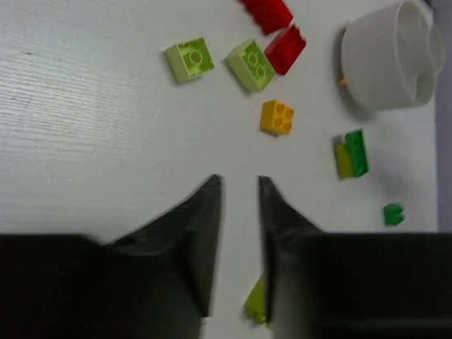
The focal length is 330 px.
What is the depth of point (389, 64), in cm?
41.9
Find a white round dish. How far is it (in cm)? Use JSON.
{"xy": [382, 61], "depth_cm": 42.3}
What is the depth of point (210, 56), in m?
0.299
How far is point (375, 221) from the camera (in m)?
0.537
